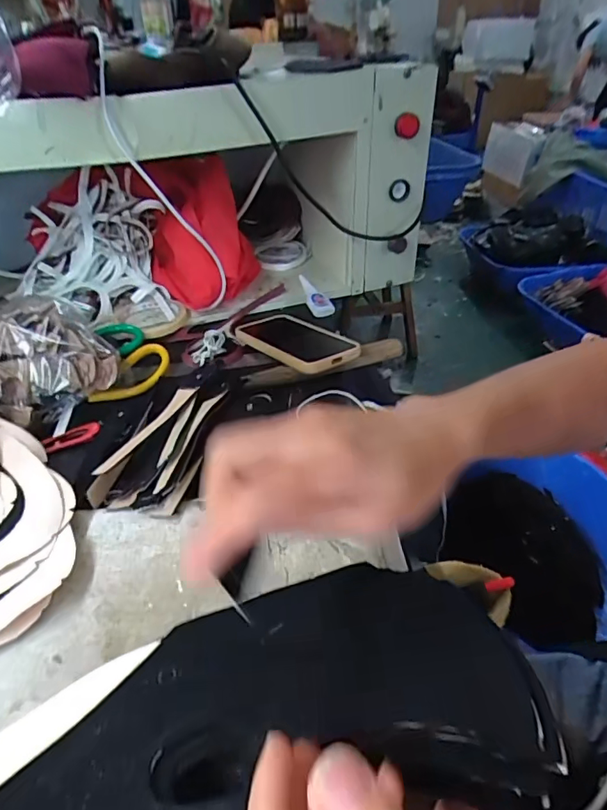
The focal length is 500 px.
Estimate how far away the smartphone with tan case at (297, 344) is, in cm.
60.0
